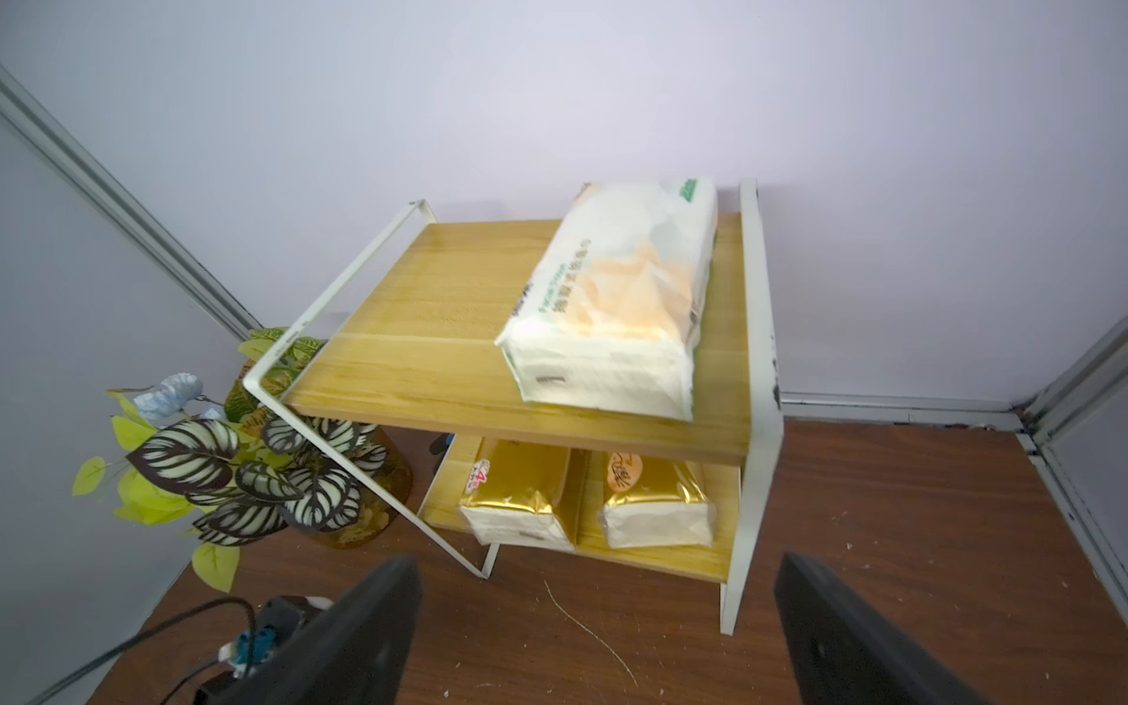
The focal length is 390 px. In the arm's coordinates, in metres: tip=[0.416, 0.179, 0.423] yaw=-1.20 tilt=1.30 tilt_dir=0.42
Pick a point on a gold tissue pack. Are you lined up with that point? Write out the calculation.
Gold tissue pack: at (519, 505)
Going straight down, the gripper lands: below the image
Offset right in the image ≈ -0.077 m
Offset up in the image ≈ 0.104 m
Image right, in the arm's axes = (cos(yaw), sin(yaw)) = (cos(-1.20), sin(-1.20)) = (0.362, -0.932)
Image up, in the arm's axes = (-sin(yaw), cos(yaw)) = (0.932, 0.362)
Move = offset right * image right + offset up * image up = -0.077 * (0.362, -0.932) + 0.104 * (0.932, 0.362) = (0.069, 0.109) m
New position = tip + move = (0.416, 0.179) + (0.069, 0.109) = (0.485, 0.288) m
Distance to move = sqrt(0.069^2 + 0.109^2) = 0.129 m
Lined up (within 0.02 m)? 0.129 >= 0.02, so no
